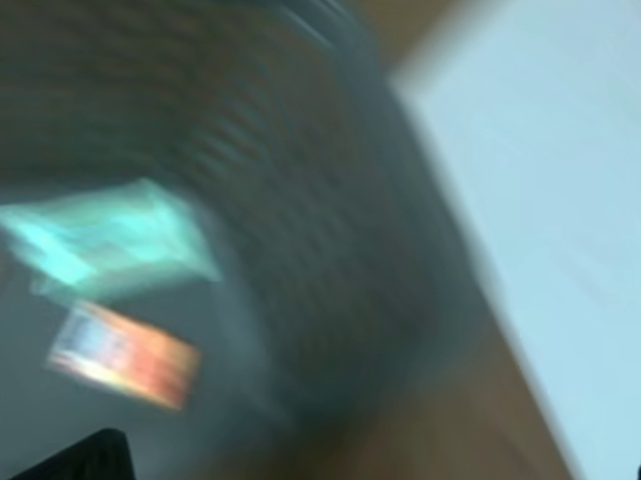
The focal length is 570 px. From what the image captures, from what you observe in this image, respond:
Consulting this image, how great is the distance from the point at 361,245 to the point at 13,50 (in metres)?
0.249

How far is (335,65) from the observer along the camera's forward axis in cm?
42.2

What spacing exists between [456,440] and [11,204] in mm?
491

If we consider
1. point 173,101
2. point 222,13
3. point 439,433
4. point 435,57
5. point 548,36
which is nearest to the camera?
point 222,13

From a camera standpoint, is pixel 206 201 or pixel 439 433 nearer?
pixel 206 201

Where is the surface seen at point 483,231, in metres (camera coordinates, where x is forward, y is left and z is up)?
(0.789, -0.231, 0.012)

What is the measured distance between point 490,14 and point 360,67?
40.3 cm

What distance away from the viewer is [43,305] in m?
0.465

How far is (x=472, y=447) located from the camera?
0.626m

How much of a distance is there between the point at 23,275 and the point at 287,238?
0.206 meters

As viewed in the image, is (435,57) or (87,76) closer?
(87,76)

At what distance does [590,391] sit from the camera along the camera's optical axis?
669 mm

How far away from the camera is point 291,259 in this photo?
0.493 metres

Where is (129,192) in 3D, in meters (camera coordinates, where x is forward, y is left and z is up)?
(0.534, 0.168, 0.042)

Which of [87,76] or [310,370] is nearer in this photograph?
[87,76]

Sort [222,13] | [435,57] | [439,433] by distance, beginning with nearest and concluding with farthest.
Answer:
[222,13] → [439,433] → [435,57]

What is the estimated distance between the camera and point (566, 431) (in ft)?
2.312

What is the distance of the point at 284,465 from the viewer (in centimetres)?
52.2

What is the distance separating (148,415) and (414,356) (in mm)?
234

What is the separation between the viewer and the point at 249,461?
510mm

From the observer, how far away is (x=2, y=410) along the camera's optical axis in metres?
0.418

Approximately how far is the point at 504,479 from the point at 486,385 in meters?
0.109

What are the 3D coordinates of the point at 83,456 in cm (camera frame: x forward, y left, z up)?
(8.7, 3.5, -3.2)
